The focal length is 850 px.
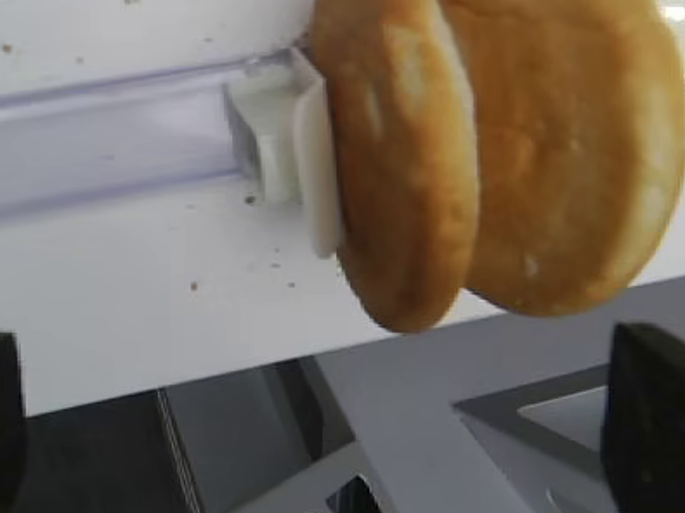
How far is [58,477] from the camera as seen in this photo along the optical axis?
3.697ft

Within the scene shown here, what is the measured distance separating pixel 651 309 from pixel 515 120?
43.9cm

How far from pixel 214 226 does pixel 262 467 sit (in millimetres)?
454

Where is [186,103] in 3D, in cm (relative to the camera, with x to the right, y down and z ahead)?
(-4.3, -4.2, 23.0)

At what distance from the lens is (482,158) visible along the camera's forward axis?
0.194m

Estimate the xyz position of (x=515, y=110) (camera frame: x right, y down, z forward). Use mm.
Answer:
(37, -31, 181)

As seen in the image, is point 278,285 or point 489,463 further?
point 489,463

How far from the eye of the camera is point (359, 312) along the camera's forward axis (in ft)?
0.904

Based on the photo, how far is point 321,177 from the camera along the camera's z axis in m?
0.194

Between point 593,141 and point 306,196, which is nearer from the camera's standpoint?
point 593,141

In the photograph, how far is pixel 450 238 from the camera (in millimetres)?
161

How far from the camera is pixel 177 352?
264 millimetres

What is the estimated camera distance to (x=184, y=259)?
0.250 meters

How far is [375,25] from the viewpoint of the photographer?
0.539 feet

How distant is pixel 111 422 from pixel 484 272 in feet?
3.189

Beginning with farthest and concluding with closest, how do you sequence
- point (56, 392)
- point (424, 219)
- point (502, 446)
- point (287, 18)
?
point (502, 446)
point (56, 392)
point (287, 18)
point (424, 219)

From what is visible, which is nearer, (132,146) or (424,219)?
(424,219)

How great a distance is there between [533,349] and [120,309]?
1.207ft

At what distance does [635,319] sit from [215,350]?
389 millimetres

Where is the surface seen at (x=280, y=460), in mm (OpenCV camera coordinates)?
(-48, 155, 662)

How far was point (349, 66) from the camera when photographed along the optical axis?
0.179 meters

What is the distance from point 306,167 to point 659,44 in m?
0.077

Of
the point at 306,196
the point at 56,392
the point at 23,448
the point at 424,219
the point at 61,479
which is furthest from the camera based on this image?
the point at 61,479
